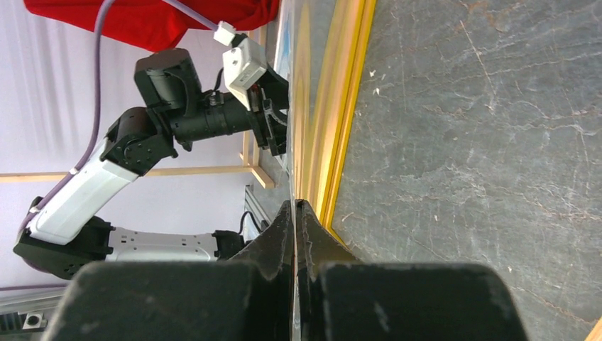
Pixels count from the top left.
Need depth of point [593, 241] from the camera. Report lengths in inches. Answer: About 7.0 in.
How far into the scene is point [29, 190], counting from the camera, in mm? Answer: It's about 758 mm away.
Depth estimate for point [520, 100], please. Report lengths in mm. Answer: Approximately 212 mm.
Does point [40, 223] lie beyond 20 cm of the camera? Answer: Yep.
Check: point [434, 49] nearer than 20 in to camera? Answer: Yep.
